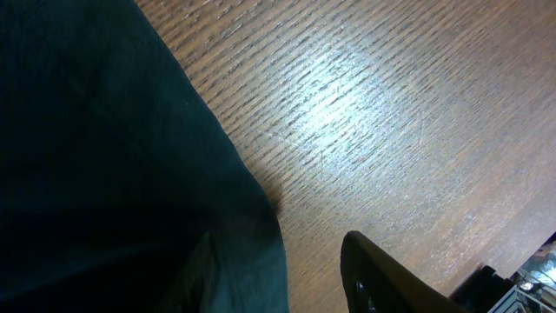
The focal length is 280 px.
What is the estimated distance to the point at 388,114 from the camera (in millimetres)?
112

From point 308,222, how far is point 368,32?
0.074 metres

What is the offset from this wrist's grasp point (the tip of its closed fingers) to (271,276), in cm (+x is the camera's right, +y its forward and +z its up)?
(-0.1, 1.9, -1.4)

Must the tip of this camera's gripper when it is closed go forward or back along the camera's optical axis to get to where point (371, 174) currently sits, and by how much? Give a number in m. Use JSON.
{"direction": "forward", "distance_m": 0.026}

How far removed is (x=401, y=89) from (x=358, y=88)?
22mm

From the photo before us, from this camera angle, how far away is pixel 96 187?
0.073 meters

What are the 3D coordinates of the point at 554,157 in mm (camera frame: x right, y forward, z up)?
(195, 196, -2)

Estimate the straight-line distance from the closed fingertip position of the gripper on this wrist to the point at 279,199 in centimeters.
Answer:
2.1

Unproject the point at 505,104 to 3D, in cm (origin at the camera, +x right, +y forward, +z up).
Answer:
(11.9, 14.5, 2.6)

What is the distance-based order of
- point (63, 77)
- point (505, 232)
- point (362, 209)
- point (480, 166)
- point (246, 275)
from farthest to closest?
point (505, 232), point (480, 166), point (362, 209), point (246, 275), point (63, 77)

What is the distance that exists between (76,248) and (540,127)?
0.239m

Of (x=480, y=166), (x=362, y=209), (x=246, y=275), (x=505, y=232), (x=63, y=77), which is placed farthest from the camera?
(x=505, y=232)

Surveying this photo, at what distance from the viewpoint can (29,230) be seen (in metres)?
0.070

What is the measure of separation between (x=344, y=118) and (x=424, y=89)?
0.040 m

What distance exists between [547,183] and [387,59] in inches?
7.89

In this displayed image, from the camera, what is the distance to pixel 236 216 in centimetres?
9.6

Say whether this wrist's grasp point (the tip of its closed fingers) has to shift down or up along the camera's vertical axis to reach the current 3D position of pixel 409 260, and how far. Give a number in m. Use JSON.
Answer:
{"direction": "down", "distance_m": 0.026}

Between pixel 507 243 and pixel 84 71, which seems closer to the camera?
pixel 84 71

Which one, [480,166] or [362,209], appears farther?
[480,166]

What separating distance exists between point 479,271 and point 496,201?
0.071 metres

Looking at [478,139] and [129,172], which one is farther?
[478,139]

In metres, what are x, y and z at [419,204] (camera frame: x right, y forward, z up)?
(0.074, 0.145, -0.025)

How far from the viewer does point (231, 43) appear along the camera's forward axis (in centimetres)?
7.7

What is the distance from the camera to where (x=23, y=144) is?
6.4 cm

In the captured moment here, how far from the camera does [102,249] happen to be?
0.262ft

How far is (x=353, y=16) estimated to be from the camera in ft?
0.293

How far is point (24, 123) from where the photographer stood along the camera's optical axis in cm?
6.2
